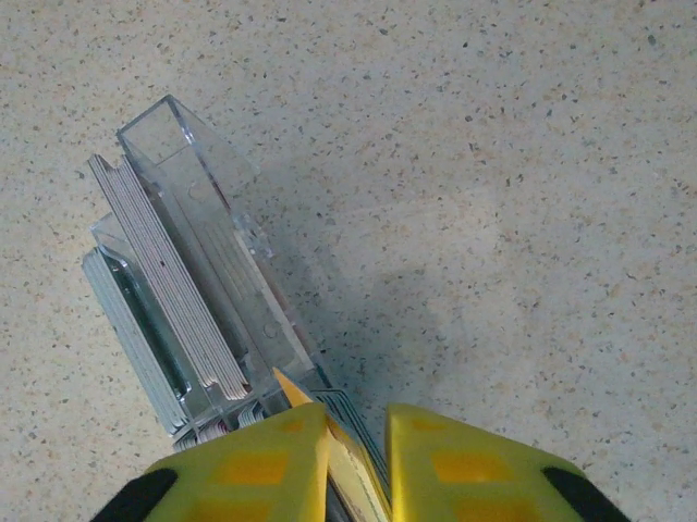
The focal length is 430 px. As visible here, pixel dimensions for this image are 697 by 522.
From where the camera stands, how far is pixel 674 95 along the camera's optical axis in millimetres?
213

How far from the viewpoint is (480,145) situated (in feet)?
0.729

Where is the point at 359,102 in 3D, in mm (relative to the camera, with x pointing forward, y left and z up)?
(230, -5, 88)

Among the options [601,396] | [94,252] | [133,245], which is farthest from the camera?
[601,396]

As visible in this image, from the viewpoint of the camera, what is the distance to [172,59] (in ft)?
0.795

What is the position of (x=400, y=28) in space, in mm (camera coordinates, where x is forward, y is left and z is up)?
(229, -27, 128)

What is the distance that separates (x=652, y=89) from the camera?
0.702ft

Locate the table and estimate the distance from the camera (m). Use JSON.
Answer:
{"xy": [490, 163], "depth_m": 0.221}

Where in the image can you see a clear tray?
(219, 250)

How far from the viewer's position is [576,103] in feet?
0.714

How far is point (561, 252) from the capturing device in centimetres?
21.6

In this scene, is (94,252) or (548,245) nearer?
(94,252)

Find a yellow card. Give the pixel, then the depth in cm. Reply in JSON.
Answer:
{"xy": [292, 389], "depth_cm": 11.6}

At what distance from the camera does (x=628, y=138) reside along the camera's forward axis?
8.44 inches

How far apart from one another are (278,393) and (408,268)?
11.0 cm

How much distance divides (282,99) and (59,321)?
0.591ft

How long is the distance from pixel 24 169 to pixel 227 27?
0.146 metres

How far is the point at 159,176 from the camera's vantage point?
136mm

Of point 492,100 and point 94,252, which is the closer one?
point 94,252
